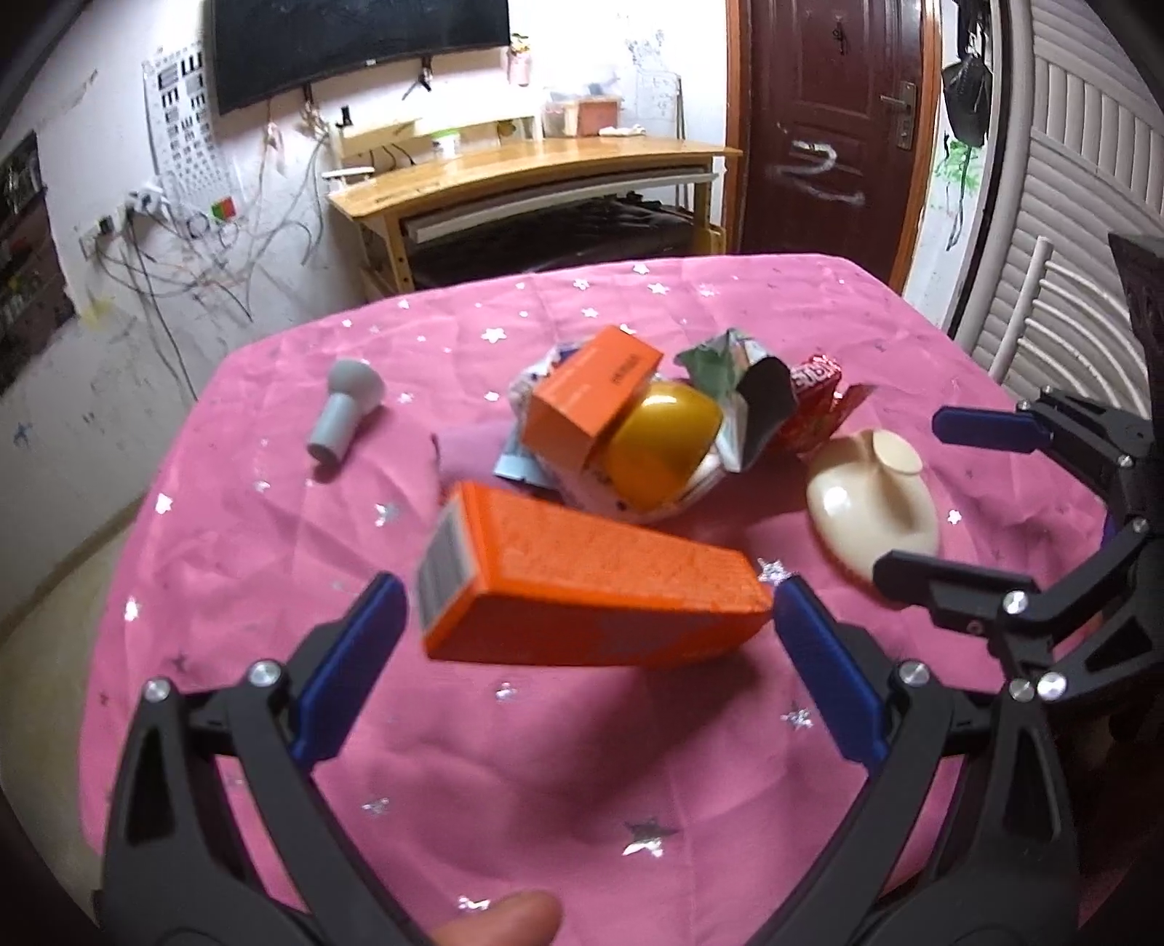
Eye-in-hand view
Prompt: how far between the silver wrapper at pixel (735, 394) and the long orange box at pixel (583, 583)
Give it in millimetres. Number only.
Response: 88

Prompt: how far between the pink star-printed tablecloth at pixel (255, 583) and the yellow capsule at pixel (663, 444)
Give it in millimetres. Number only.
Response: 170

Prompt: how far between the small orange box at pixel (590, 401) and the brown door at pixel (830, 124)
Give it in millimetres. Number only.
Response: 1877

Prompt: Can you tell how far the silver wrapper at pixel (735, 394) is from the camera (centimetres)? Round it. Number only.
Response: 14

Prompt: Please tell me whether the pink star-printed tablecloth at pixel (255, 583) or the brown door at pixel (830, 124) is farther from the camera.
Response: brown door

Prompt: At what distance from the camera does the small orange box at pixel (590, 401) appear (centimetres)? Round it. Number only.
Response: 13

